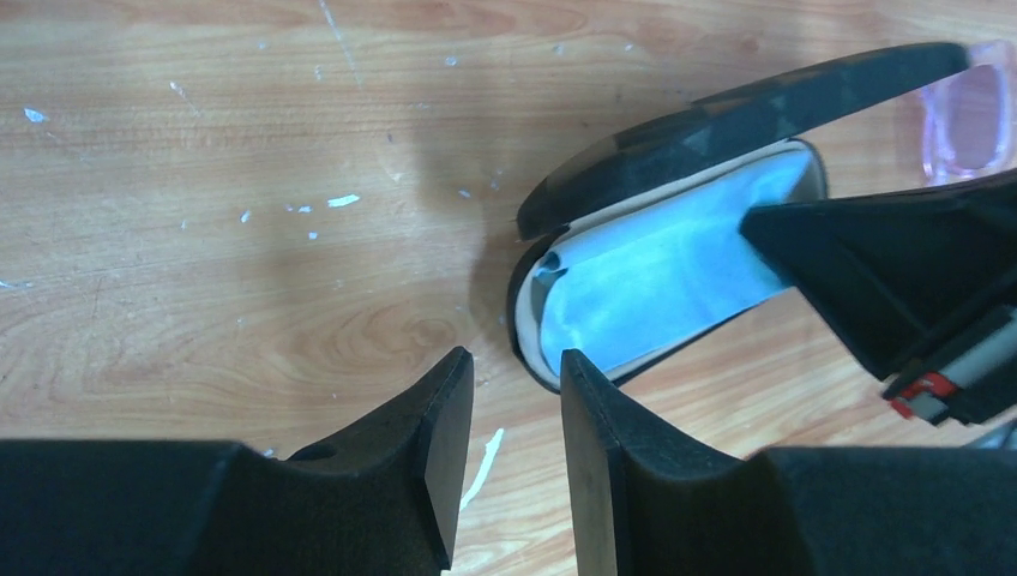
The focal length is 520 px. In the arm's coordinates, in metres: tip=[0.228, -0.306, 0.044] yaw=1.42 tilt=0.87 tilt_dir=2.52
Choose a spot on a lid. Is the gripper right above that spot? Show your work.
Lid: pixel (732, 123)
Spot straight below the gripper: (470, 335)
Offset right in the image ≈ 0.037 m
Offset up in the image ≈ 0.062 m
Image right, in the arm's axes = (cos(yaw), sin(yaw)) = (cos(1.42), sin(1.42)) = (0.150, 0.989)
Image up, in the arm's axes = (-sin(yaw), cos(yaw)) = (-0.989, 0.150)
Move = offset right · image right + offset up · image up = 0.037 · (0.150, 0.989) + 0.062 · (-0.989, 0.150) = (-0.056, 0.046) m
New position = tip + move = (0.228, -0.306) + (-0.056, 0.046) = (0.172, -0.260) m
Length of the move = √((-0.056)² + 0.046²) = 0.072 m
Lined up (within 0.02 m)? 0.072 ≥ 0.02, so no
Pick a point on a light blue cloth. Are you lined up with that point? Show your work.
Light blue cloth: pixel (666, 270)
Spot straight below the gripper: (470, 335)
Offset right in the image ≈ 0.081 m
Offset up in the image ≈ 0.021 m
Image right, in the arm's axes = (cos(yaw), sin(yaw)) = (cos(1.42), sin(1.42)) = (0.150, 0.989)
Image up, in the arm's axes = (-sin(yaw), cos(yaw)) = (-0.989, 0.150)
Move = offset right · image right + offset up · image up = 0.081 · (0.150, 0.989) + 0.021 · (-0.989, 0.150) = (-0.009, 0.083) m
New position = tip + move = (0.228, -0.306) + (-0.009, 0.083) = (0.219, -0.223) m
Length of the move = √((-0.009)² + 0.083²) = 0.083 m
Lined up (within 0.02 m)? 0.083 ≥ 0.02, so no
